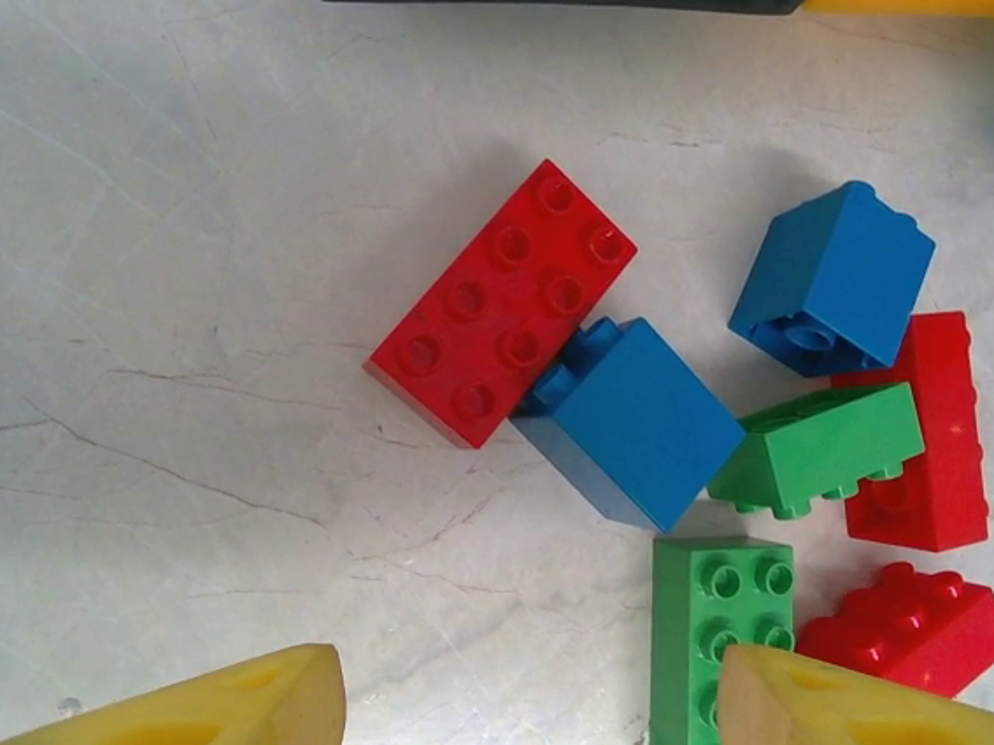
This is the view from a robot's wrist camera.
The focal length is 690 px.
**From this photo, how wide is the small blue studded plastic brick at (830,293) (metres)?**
The small blue studded plastic brick at (830,293) has a width of 0.043 meters.

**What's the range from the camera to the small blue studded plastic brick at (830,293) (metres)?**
The distance from the camera to the small blue studded plastic brick at (830,293) is 0.171 meters.

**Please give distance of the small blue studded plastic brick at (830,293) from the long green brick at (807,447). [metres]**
A string stretched from the small blue studded plastic brick at (830,293) to the long green brick at (807,447) would measure 0.039 meters.

